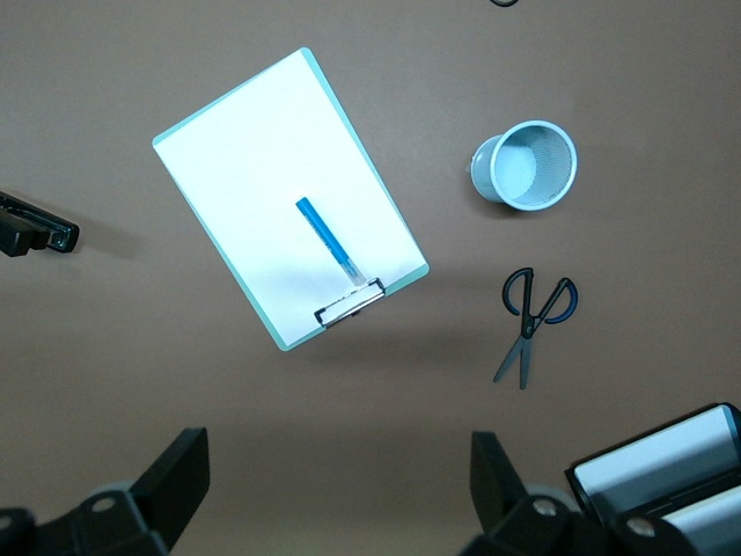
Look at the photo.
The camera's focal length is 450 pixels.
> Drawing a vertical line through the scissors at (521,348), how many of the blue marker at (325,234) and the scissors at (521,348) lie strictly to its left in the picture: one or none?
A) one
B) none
A) one
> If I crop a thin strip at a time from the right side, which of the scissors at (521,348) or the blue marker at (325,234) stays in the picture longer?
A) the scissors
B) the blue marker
B) the blue marker
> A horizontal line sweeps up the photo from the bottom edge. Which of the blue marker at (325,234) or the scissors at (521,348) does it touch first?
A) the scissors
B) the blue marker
A) the scissors
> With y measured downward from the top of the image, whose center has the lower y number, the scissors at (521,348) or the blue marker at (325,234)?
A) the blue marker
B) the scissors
A) the blue marker
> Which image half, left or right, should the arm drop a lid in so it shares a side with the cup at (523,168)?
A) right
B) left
A) right
